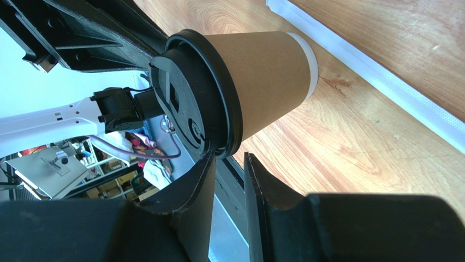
the cup located at (267, 76) separation from fingertips: 5.6 centimeters.
